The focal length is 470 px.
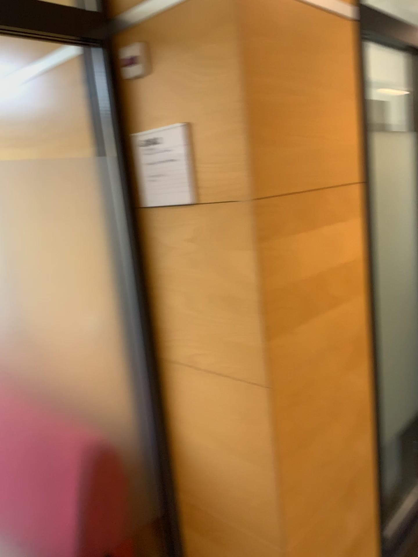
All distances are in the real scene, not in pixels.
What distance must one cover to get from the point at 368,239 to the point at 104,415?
1147 mm

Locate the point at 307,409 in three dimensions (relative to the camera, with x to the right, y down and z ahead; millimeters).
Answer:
(299, 413, 1414)

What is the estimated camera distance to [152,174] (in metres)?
1.37

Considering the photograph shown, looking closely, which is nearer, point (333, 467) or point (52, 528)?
point (52, 528)

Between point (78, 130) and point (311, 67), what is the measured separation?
0.78 metres

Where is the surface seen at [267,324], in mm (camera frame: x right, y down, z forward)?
(158, 137, 1240)

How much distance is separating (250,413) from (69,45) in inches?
48.6

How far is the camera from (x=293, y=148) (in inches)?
50.8

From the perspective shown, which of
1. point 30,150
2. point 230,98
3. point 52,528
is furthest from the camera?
point 30,150

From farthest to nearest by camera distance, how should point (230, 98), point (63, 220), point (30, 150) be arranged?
point (30, 150) > point (63, 220) > point (230, 98)

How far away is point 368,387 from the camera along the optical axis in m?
1.68

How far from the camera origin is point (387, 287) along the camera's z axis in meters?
1.82

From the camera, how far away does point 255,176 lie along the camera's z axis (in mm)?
1166

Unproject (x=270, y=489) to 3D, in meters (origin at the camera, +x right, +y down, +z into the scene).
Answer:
(0.17, 0.61, 1.31)

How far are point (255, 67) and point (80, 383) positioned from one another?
3.28 ft

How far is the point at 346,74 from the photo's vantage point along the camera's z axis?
1483mm

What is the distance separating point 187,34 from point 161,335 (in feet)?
2.85

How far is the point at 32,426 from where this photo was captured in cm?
128

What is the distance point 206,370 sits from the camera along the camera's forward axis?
1.39 meters

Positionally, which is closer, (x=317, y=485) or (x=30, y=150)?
(x=317, y=485)

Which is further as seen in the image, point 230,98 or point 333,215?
point 333,215

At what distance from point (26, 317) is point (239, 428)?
672 millimetres

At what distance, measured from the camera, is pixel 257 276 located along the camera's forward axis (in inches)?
47.1
